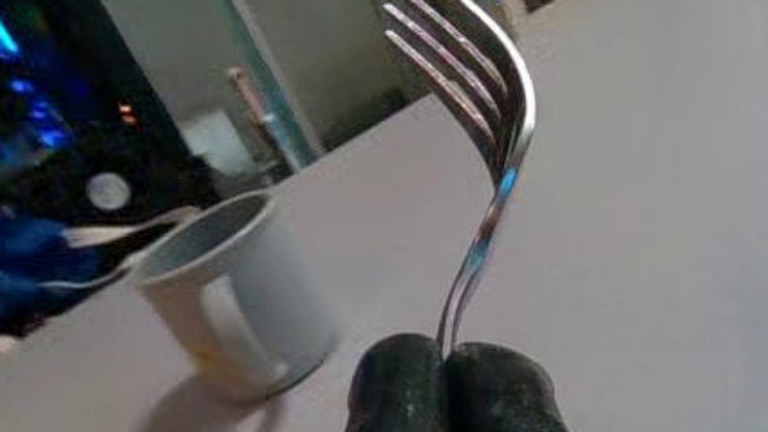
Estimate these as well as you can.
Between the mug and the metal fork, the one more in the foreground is the metal fork.
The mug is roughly 0.071 m across.
